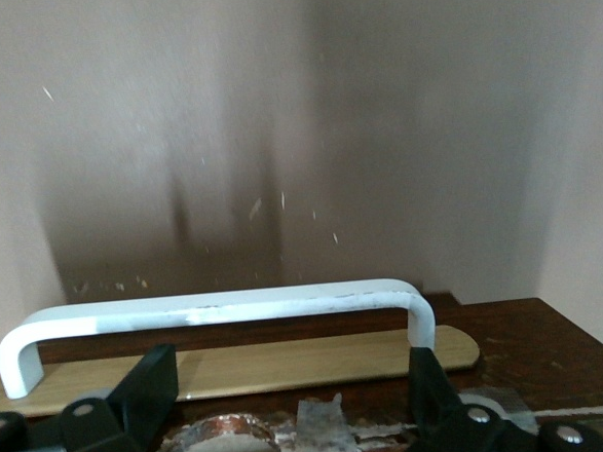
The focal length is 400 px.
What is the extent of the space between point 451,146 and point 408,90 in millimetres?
52

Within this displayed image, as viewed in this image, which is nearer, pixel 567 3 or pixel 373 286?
pixel 373 286

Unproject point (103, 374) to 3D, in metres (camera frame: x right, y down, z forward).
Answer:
(-0.092, 0.069, 0.181)

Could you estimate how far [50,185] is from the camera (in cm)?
27.1

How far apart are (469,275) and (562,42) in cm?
18.0

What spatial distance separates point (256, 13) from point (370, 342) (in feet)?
0.68

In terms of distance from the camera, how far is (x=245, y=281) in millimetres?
310

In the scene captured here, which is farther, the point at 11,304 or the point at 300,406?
the point at 11,304

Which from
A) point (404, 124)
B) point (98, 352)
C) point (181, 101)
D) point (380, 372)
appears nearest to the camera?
point (380, 372)

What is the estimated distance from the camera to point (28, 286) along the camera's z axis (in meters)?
0.29

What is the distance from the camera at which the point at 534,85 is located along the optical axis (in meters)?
0.28

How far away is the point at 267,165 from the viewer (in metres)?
0.28

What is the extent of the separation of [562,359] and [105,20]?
1.052 feet

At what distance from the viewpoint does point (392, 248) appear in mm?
313

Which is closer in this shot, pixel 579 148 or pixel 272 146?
pixel 272 146

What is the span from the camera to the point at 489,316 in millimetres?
241

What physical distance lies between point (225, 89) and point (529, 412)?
0.24m

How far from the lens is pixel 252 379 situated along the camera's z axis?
17.1 cm

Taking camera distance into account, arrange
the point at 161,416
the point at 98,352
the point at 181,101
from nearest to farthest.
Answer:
1. the point at 161,416
2. the point at 98,352
3. the point at 181,101

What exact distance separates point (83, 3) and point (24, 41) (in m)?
0.04

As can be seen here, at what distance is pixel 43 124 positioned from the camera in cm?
25.8

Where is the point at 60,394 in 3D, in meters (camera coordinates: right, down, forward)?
(-0.105, 0.073, 0.169)

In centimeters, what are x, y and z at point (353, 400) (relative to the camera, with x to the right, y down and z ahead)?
(2.2, 7.3, 16.4)
